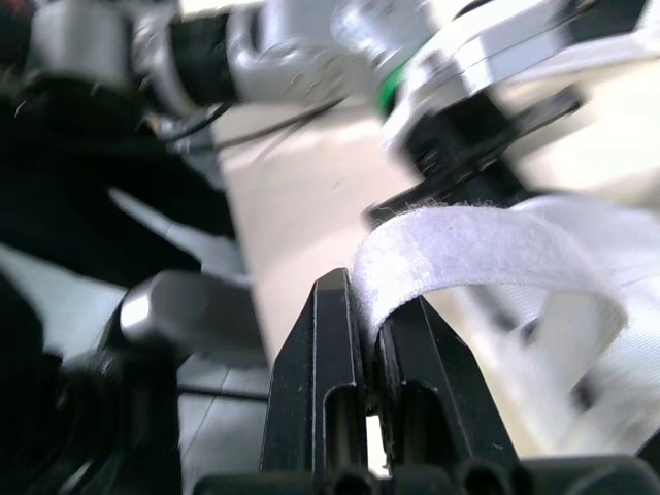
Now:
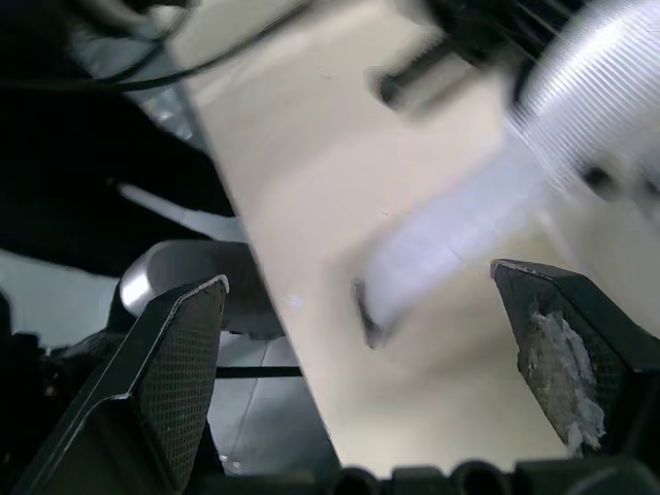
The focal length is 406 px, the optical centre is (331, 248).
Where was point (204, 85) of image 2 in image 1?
[237, 154]
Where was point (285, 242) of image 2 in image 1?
[286, 305]
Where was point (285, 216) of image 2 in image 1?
[289, 284]
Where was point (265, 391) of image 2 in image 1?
[219, 412]
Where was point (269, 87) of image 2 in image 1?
[289, 172]
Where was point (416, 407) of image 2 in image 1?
hidden
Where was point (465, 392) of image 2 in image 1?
hidden
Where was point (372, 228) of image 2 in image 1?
hidden
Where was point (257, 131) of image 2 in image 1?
[274, 208]
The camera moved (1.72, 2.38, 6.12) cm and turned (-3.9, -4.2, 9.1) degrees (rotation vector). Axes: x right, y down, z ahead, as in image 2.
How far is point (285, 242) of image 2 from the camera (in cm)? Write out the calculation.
In image 1: (286, 305)
Lens distortion: small
Without the rotation = (286, 305) rotated by (3.9, 4.2, -9.1) degrees = (323, 281)
Shift in y = 281 - 242 = 39 px
Pixels from centre = 281 - 248 = 33 px
Depth = (focal length * move down - pixels from centre * move ahead) / shift = (406 * 2.38 - 33 * 6.12) / 39 = (966.28 - 201.96) / 39 = 764.32 / 39 = 19.6 cm
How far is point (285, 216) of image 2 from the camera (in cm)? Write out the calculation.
In image 1: (289, 284)
Lens distortion: small
Without the rotation = (289, 284) rotated by (3.9, 4.2, -9.1) degrees = (323, 260)
Shift in y = 260 - 216 = 44 px
Pixels from centre = 260 - 248 = 12 px
Depth = (focal length * move down - pixels from centre * move ahead) / shift = (406 * 2.38 - 12 * 6.12) / 44 = (966.28 - 73.44) / 44 = 892.84 / 44 = 20.3 cm
